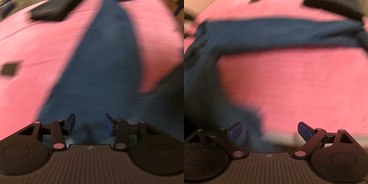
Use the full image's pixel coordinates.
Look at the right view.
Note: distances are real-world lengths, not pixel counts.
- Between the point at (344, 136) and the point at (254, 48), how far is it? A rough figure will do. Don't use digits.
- Thirty-two centimetres
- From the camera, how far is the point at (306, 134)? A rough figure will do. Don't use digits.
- Ten centimetres
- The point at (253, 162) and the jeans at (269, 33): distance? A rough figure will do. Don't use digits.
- Thirty-six centimetres
